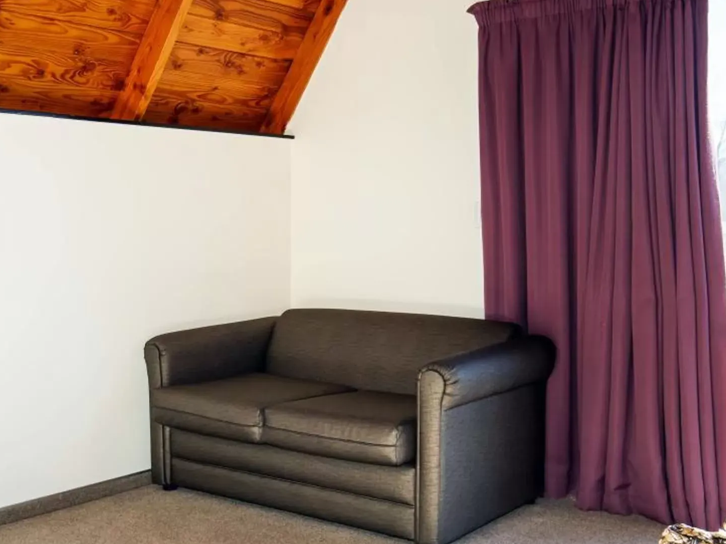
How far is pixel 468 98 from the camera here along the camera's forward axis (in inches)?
179

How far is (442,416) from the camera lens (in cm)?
350

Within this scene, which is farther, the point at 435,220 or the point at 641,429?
the point at 435,220

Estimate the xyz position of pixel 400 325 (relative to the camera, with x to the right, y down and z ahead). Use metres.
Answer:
(0.17, 0.24, 4.44)

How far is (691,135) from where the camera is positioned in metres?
3.78

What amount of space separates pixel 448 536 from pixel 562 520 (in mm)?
602

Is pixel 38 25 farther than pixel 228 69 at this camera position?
No

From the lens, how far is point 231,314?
4.95 meters

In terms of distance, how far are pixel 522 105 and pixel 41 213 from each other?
2066mm

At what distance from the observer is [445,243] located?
15.3 feet

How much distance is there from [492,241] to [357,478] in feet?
4.12

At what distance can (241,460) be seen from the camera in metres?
4.04

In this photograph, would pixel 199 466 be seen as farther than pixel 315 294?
No

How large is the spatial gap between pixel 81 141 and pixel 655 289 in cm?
247

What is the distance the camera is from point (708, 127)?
375 cm

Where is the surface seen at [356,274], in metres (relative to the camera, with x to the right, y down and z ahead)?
(-0.03, 0.01, 5.01)

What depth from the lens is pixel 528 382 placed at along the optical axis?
156 inches

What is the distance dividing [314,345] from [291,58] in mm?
1538

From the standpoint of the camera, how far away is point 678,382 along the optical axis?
3792 mm

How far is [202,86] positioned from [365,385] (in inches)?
66.2

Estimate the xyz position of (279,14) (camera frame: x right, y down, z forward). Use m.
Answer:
(-0.41, -1.26, 4.87)
